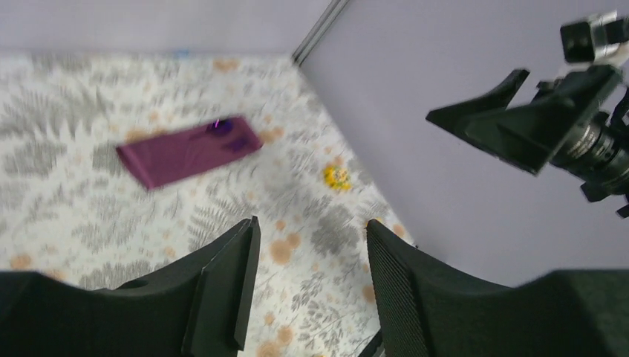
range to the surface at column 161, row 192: 52 cm
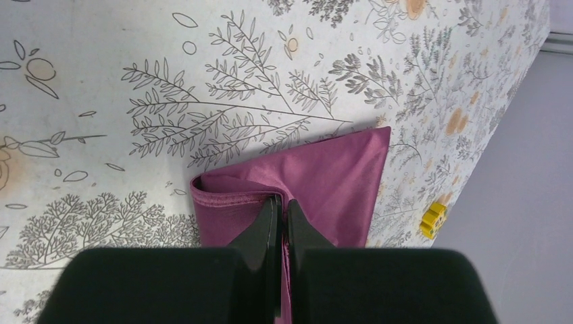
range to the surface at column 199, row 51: 13 cm
